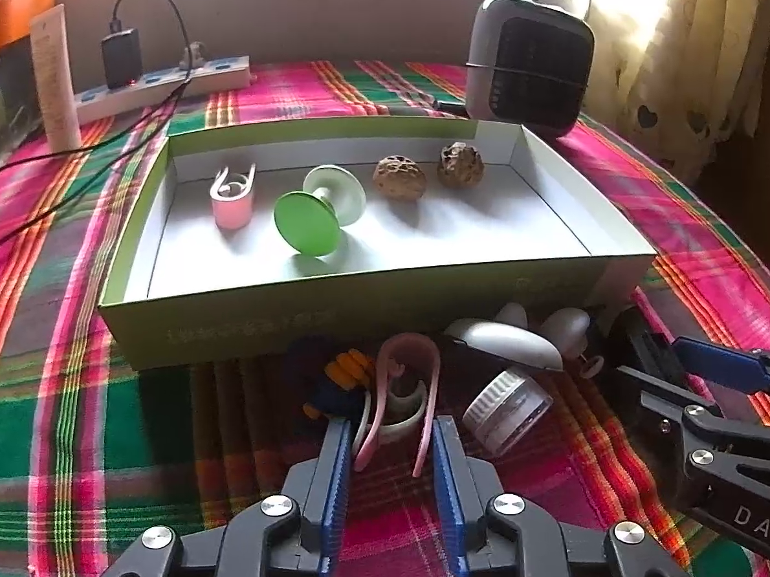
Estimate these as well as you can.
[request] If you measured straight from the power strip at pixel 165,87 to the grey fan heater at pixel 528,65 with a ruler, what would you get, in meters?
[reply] Roughly 0.363 m in a straight line.
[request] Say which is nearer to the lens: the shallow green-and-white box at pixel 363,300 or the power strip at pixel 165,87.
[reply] The shallow green-and-white box sits closer.
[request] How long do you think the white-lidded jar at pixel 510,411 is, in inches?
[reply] I make the white-lidded jar at pixel 510,411 about 1.1 in.
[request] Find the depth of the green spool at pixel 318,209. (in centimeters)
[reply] I'd estimate 16.0 cm.
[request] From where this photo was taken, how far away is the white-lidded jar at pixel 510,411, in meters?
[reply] I'd say 0.117 m.
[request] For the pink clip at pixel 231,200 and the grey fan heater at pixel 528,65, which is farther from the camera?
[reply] The grey fan heater, by depth.
